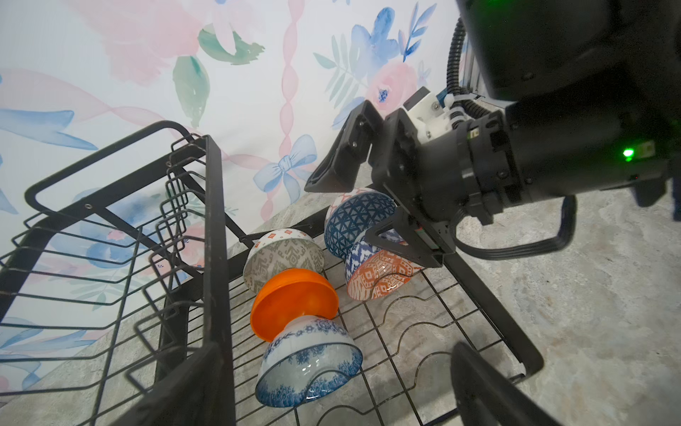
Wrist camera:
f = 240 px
Operator: The blue triangle-patterned bowl near (359, 221) — how far ahead of the fingertips along the approach axis?
A. 36 cm B. 106 cm C. 62 cm D. 21 cm
Robot: D
Operator: Need the left-right offset of the pale green geometric bowl near (283, 257) wrt the fingertips.
A. right 6 cm B. left 6 cm
Robot: B
Operator: How big is the sideways gap from the hand to the blue triangle-patterned bowl near (359, 221), and which way?
A. left 3 cm B. right 3 cm
Robot: B
